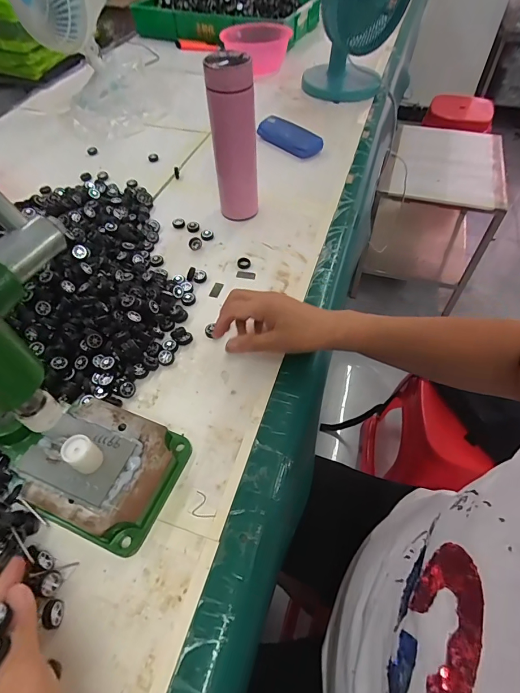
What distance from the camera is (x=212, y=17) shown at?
1117mm

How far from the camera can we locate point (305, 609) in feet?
2.572

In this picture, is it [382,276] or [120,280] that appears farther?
[382,276]

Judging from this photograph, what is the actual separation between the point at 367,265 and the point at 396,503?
105.8 centimetres

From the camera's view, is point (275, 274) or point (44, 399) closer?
point (44, 399)

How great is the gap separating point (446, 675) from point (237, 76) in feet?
1.931

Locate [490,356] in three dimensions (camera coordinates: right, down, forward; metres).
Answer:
(0.233, 0.010, 0.378)

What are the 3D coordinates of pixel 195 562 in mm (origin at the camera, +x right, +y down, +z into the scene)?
(-57, 192, 339)

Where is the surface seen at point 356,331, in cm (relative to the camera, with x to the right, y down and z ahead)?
(10.5, -1.6, 40.6)

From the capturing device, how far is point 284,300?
435 mm

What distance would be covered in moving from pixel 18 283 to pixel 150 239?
0.383 m

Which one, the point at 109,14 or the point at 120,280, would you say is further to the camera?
the point at 109,14

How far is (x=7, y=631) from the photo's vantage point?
25.4 centimetres

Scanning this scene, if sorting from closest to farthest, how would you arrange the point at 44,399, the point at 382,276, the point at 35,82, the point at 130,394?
the point at 44,399, the point at 130,394, the point at 382,276, the point at 35,82

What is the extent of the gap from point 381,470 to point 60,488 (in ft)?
3.896

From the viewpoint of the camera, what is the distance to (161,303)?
48.9cm

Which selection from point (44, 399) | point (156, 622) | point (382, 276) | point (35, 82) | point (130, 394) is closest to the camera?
point (44, 399)

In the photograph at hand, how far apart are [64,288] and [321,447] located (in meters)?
0.989

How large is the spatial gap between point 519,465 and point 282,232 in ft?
1.530

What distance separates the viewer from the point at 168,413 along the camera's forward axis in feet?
1.386

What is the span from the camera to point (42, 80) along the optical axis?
5.964ft

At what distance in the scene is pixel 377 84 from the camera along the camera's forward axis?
0.932m

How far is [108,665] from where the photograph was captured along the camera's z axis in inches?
11.72
